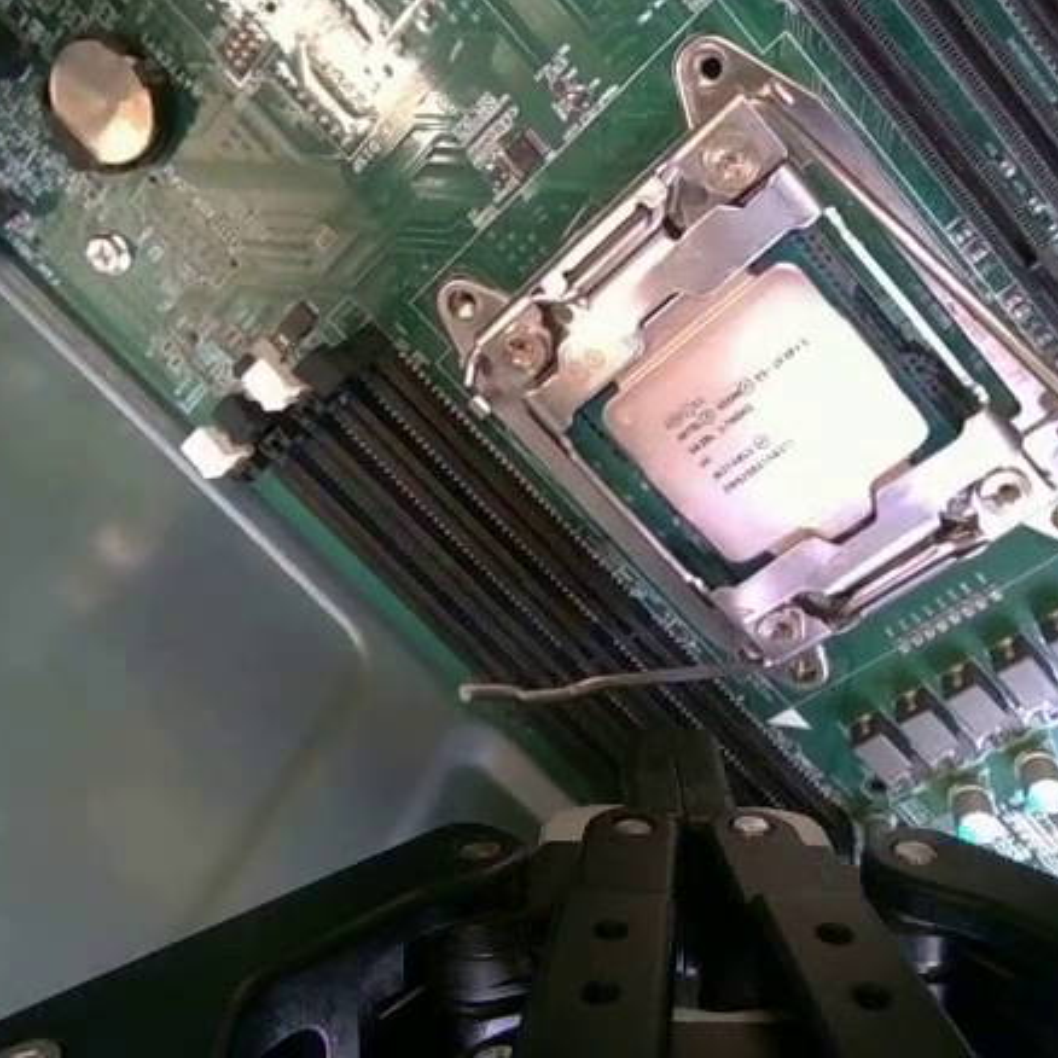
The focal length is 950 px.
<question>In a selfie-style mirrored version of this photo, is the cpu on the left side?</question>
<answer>yes</answer>
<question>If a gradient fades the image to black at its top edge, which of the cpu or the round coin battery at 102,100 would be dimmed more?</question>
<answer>the round coin battery</answer>
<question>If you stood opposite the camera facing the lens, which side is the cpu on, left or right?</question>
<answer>left</answer>
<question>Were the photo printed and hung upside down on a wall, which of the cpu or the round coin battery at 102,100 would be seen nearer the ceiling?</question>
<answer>the cpu</answer>
